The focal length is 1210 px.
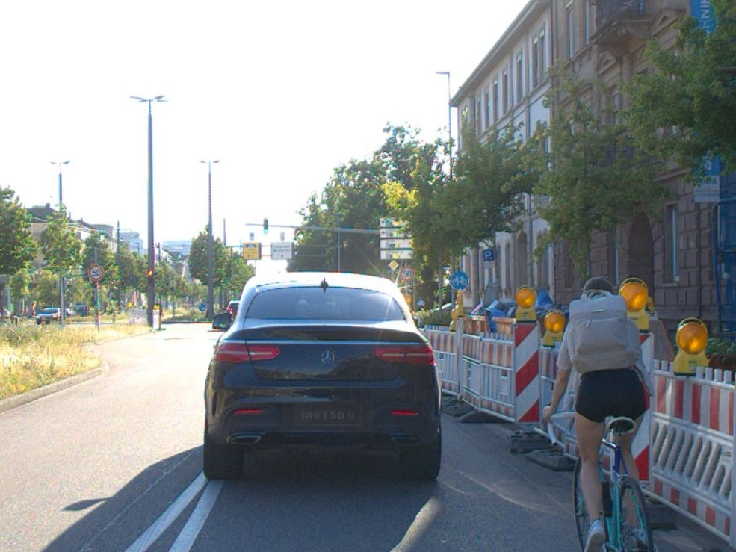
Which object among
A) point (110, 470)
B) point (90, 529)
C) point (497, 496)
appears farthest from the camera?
point (110, 470)

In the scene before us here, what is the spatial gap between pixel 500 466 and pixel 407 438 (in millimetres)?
2285

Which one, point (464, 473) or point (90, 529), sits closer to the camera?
point (90, 529)

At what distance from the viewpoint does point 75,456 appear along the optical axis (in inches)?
462

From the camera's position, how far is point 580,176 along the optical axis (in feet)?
81.2

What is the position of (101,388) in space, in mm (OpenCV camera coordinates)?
(-4484, 1808, 20220)

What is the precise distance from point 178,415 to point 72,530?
8079 mm

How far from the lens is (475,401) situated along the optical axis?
642 inches

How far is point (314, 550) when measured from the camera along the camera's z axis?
7.47 metres

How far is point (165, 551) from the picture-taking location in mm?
7335

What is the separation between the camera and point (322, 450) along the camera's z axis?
31.2 ft

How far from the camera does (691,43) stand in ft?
51.9

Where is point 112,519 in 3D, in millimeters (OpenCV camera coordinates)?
(-1780, 1619, 8372)

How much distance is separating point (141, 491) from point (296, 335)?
5.75ft

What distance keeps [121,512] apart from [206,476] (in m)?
1.79

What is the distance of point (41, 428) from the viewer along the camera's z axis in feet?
47.1

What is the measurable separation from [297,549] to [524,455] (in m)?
5.13

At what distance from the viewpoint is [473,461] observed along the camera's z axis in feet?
37.7

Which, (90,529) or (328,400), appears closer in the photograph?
(90,529)

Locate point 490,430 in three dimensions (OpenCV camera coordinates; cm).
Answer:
(147, 177, 1445)

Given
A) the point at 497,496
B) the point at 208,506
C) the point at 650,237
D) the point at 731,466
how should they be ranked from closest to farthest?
the point at 731,466, the point at 208,506, the point at 497,496, the point at 650,237

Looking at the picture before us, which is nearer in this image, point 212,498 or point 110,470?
point 212,498

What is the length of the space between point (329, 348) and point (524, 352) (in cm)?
416
